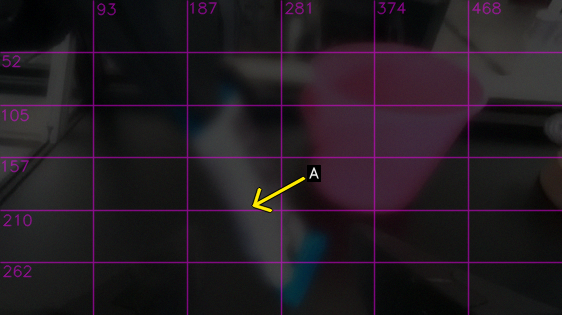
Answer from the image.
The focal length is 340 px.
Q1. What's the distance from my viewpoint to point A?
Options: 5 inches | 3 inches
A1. 5 inches

